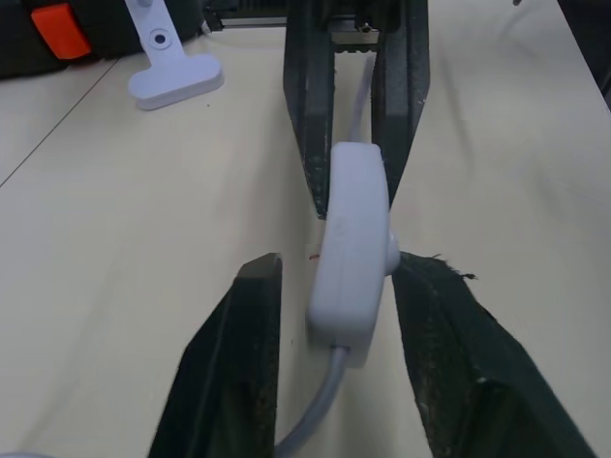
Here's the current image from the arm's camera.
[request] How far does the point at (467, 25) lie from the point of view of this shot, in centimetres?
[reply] approx. 31.3 cm
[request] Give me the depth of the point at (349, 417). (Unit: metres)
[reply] approx. 0.149 m
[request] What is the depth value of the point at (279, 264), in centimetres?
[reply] approx. 10.0 cm
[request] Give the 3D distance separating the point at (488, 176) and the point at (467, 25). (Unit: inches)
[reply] approx. 6.9 in
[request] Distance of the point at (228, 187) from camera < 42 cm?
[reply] yes
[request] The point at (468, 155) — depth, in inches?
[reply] approx. 8.8 in
